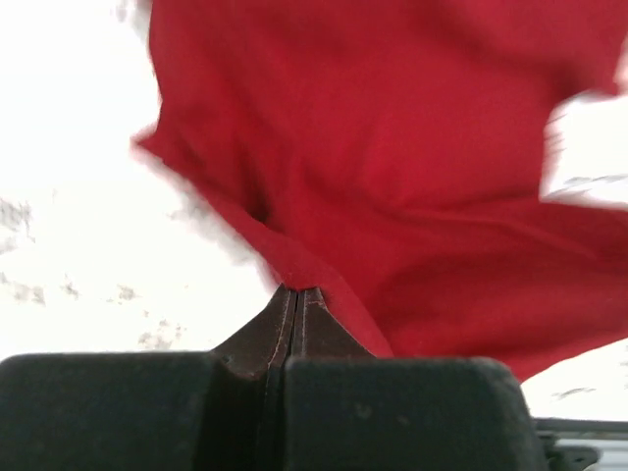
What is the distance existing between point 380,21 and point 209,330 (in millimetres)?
304

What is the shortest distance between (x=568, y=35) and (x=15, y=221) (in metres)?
0.50

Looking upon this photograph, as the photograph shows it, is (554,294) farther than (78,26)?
Yes

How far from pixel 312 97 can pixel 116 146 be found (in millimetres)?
160

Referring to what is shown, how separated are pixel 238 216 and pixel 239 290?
76 millimetres

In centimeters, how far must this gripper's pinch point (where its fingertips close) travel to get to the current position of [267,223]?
18.5

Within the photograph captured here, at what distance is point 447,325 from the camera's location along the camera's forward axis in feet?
1.15

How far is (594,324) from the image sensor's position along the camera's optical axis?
0.35m

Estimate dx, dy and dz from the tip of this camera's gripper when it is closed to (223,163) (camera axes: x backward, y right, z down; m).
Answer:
(-0.159, -0.068, -0.080)

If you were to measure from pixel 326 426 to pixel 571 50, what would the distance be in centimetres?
44.8

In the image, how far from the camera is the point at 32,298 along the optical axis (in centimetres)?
30.3

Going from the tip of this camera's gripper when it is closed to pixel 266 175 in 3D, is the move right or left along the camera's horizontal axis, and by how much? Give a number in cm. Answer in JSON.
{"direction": "left", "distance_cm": 3.6}

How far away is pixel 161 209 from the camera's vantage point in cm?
31.3

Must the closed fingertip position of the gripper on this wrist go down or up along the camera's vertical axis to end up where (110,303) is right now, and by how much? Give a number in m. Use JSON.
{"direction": "down", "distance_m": 0.035}

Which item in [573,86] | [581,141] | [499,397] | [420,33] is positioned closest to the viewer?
[499,397]

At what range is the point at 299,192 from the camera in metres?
0.34

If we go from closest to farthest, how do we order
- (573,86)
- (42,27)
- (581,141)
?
(42,27), (573,86), (581,141)

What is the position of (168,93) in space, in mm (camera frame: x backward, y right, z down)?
(-283, -110, -109)

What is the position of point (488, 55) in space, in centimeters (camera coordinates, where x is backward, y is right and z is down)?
(-34.4, 15.5, -16.7)

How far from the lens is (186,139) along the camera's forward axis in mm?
293

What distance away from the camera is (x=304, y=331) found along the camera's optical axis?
9.3 centimetres

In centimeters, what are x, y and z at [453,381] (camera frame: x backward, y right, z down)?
(-3.2, 1.2, 1.2)

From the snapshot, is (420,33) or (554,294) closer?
(420,33)

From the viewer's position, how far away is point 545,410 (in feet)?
1.71

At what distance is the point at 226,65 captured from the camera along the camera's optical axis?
0.29 metres

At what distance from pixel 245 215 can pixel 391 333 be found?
0.17 meters

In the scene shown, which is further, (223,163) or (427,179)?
(427,179)
